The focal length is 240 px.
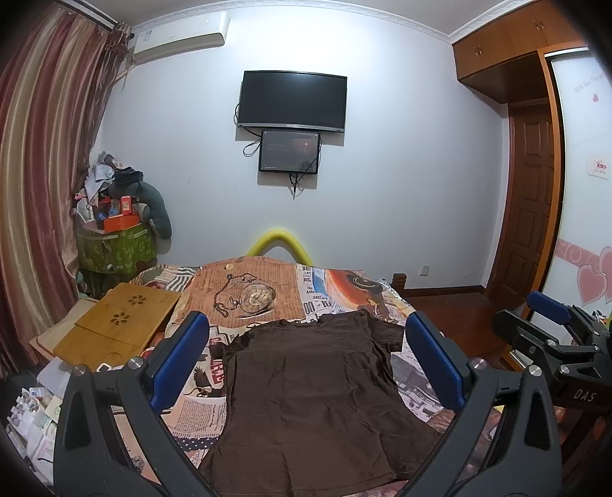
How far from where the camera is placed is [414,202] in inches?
67.20

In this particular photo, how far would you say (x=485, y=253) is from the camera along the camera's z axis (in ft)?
6.304

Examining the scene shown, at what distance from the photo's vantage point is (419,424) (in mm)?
282

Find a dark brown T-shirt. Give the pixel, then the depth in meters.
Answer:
(317, 397), 0.358 meters

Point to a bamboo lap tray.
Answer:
(118,325)

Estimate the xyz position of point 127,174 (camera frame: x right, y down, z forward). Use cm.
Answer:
(-125.5, -50.7, 122.9)

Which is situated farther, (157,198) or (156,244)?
(156,244)

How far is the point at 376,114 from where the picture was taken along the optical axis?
148.6 cm

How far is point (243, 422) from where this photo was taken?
11.26 inches

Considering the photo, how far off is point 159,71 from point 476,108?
283.2 centimetres

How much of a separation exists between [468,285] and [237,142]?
2.509 meters

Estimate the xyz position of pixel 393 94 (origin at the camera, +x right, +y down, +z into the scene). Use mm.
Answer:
(666, -1181, 1441)

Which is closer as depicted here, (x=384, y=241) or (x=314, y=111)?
(x=314, y=111)

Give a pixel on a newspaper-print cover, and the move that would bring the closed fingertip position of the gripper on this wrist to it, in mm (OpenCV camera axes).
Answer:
(252, 290), offset (-194, 121, 689)

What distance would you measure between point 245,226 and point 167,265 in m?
0.692

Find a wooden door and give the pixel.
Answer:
(531, 214)

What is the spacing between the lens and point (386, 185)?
1.654 meters

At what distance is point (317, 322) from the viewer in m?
0.641

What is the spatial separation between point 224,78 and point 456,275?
2640mm

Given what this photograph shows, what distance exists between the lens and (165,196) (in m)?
1.542

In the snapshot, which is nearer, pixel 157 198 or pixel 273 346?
pixel 273 346
